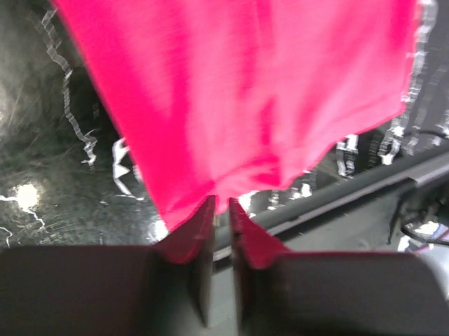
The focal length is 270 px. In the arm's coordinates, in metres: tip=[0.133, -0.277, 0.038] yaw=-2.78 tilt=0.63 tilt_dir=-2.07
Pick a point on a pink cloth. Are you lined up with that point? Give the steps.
Pink cloth: at (228, 94)
Spot straight below the gripper: (204, 187)
Gap right in the image ≈ 0.017 m
Gap up in the image ≈ 0.053 m
Image right, in the arm's axes = (cos(yaw), sin(yaw)) = (cos(-2.78), sin(-2.78)) = (-0.935, -0.354)
Image up, in the arm's axes = (-sin(yaw), cos(yaw)) = (0.354, -0.935)
Move = gap right × image right + gap up × image up = 0.017 × (-0.935, -0.354) + 0.053 × (0.354, -0.935) = (0.003, -0.056) m
New position = tip + move = (0.133, -0.277) + (0.003, -0.056) = (0.136, -0.333) m
Distance to move = √(0.003² + (-0.056)²) = 0.056 m
Lined up (within 0.02 m)? 0.056 ≥ 0.02, so no
